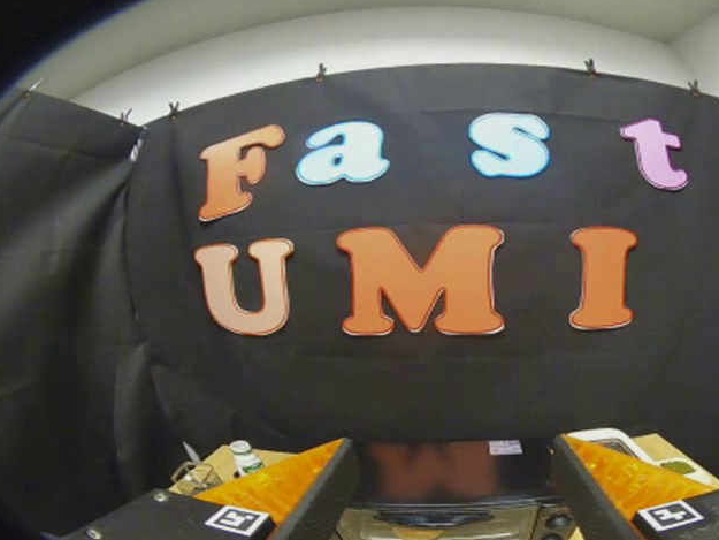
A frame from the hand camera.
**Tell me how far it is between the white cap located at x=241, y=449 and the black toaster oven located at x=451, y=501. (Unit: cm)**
approx. 44 cm

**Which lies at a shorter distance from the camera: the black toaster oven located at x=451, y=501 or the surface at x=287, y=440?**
the black toaster oven located at x=451, y=501

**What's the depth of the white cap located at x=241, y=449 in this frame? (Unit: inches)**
approx. 26 in

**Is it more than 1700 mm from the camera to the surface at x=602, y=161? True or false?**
false

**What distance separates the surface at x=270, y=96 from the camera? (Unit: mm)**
approx. 1077 mm

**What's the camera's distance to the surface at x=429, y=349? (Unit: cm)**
approx. 88 cm

